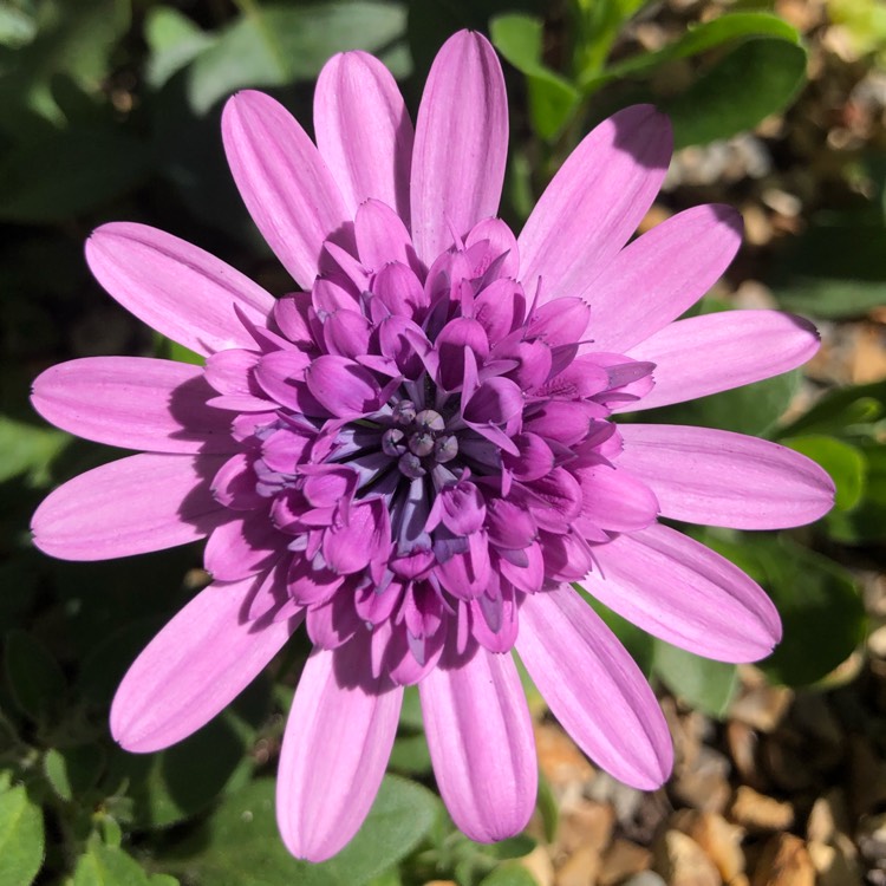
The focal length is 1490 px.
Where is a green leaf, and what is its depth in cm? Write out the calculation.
Position in the image: (703, 43)
Edge pixels: (582, 85), (786, 21)
Size in pixels = √((786 - 582)² + (85 - 21)²) = 214 px
True size ≈ 2.0 cm
Depth = focal length · true size / size in pixels = 1490 · 2.0 / 214 = 13.9 cm
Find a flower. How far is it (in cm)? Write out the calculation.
Position in the image: (429, 445)
Edge pixels: (340, 847), (488, 44)
Size in pixels = √((488 - 340)² + (847 - 44)²) = 817 px
True size ≈ 6.4 cm
Depth = focal length · true size / size in pixels = 1490 · 6.4 / 817 = 11.7 cm
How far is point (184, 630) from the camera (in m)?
0.116
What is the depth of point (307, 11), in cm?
16.3
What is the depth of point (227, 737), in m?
0.139
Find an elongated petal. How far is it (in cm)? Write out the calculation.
Position in the image: (458, 144)
Edge pixels: (432, 260), (475, 33)
Size in pixels = √((475 - 432)² + (260 - 33)²) = 231 px
True size ≈ 1.8 cm
Depth = focal length · true size / size in pixels = 1490 · 1.8 / 231 = 11.6 cm
